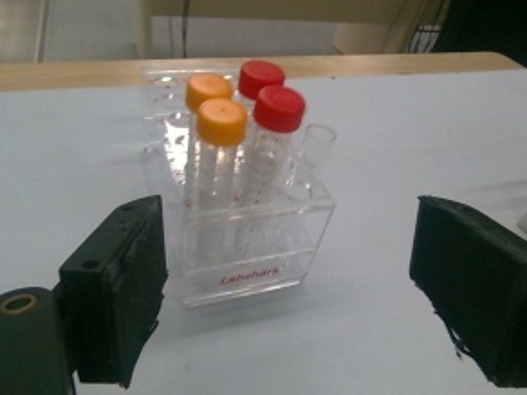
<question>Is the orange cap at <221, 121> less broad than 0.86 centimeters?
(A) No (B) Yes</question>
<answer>A</answer>
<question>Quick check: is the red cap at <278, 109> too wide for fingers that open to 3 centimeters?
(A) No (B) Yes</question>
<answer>A</answer>
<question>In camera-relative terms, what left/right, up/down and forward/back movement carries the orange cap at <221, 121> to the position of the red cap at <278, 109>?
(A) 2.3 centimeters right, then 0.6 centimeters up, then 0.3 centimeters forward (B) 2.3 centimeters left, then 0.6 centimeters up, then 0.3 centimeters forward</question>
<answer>A</answer>
